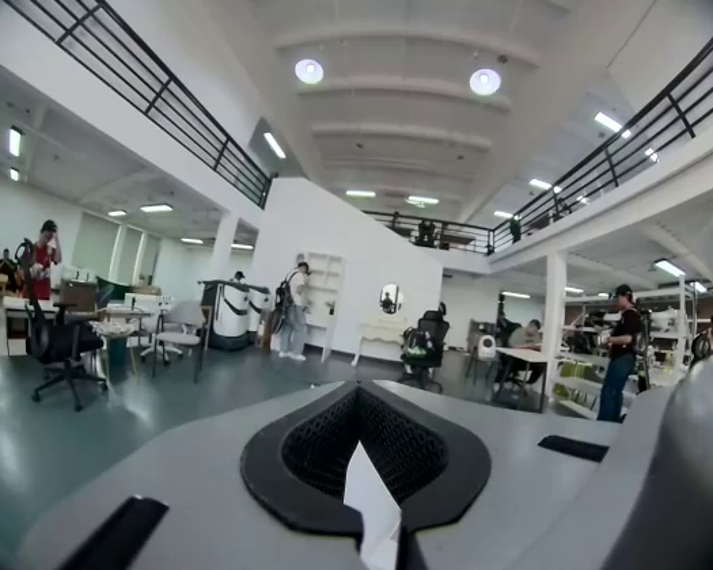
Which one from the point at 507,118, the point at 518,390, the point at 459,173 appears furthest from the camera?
the point at 459,173

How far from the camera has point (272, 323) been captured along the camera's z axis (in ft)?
9.388

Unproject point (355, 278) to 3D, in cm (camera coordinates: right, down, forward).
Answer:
(-2.3, -10.9, 362.5)

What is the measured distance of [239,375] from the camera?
2014mm

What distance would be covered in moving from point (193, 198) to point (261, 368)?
10.519 feet

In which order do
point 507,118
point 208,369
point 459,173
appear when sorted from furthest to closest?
point 459,173 > point 507,118 > point 208,369

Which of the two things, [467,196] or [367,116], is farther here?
[467,196]

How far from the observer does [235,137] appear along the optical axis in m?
2.942

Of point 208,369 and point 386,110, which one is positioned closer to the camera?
point 208,369

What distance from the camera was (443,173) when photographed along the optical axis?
5.948 meters

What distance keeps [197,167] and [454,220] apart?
27.474 feet

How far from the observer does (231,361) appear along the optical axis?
2290mm

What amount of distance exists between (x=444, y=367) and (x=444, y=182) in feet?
19.530

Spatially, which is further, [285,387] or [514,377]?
[514,377]

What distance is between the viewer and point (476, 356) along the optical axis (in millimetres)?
3175

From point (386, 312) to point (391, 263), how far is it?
2.862ft

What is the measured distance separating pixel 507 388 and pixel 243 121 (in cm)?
652.1

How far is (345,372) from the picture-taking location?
2.782 metres

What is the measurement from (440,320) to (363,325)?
4.115 ft

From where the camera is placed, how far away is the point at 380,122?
4582mm

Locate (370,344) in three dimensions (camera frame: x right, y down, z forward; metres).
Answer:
(0.238, 1.031, 3.495)

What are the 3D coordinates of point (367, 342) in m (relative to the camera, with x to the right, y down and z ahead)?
(0.191, 1.007, 3.499)

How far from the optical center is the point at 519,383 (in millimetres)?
2537
